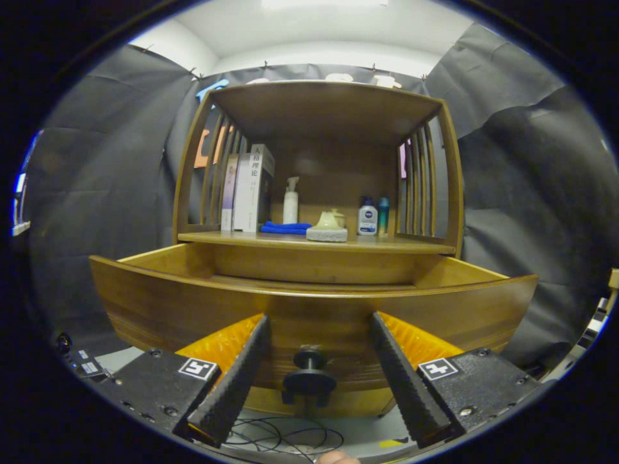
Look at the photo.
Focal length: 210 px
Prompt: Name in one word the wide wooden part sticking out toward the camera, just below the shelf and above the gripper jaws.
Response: drawer

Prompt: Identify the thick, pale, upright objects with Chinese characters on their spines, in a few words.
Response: thick books

Prompt: Of the spot seen at (x=284, y=241) and point (x=369, y=156), which has the smaller depth?
Response: spot seen at (x=284, y=241)

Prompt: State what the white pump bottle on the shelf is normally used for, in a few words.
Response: dispensing liquid

Prompt: Range to point (x=307, y=263)? (Unit: cm) Digits only.
Response: 45.9

